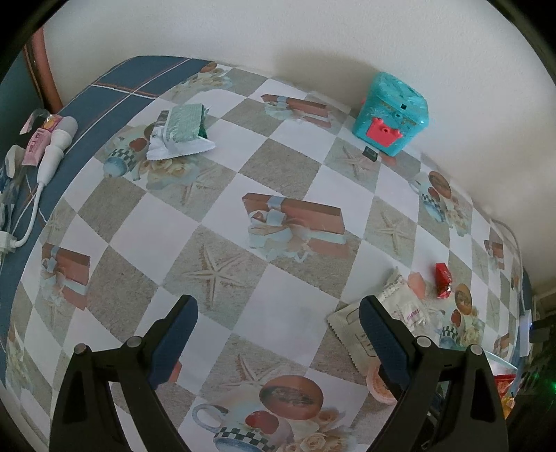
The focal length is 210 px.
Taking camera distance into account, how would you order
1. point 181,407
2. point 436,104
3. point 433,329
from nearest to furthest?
point 181,407 → point 433,329 → point 436,104

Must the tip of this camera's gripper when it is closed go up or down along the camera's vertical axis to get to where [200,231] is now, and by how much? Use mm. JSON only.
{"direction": "up", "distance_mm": 41}

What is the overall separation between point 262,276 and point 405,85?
0.284 metres

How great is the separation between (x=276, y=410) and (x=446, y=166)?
407mm

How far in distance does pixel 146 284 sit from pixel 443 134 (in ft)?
1.371

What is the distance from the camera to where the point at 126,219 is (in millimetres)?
158

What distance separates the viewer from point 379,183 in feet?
0.730

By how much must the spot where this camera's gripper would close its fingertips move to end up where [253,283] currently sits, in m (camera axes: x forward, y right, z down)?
(0.030, -0.018, -0.001)

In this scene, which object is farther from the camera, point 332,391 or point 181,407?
point 332,391

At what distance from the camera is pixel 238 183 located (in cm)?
19.0

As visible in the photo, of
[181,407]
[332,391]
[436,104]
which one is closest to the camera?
[181,407]

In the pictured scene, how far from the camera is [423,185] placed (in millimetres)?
243

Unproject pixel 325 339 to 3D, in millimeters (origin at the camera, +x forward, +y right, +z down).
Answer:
(154, 38, 80)

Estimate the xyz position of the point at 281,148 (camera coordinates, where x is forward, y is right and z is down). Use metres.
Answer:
(0.214, 0.005, -0.097)

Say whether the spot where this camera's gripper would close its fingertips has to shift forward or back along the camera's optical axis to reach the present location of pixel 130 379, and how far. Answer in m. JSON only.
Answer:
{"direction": "back", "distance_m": 0.085}

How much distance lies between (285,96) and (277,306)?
272mm

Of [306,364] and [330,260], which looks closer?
[306,364]

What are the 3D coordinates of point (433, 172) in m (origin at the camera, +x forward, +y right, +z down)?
(0.259, 0.246, -0.105)

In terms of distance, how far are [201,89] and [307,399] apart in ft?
1.252

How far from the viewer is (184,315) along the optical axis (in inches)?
3.62

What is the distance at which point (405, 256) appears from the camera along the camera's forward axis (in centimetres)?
19.4

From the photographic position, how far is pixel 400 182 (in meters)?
0.232

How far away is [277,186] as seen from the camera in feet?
0.640

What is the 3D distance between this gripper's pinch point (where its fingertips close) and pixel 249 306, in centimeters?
3.5

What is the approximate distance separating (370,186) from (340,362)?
0.183m

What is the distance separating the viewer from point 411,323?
149 millimetres

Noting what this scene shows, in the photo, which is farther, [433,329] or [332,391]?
[433,329]
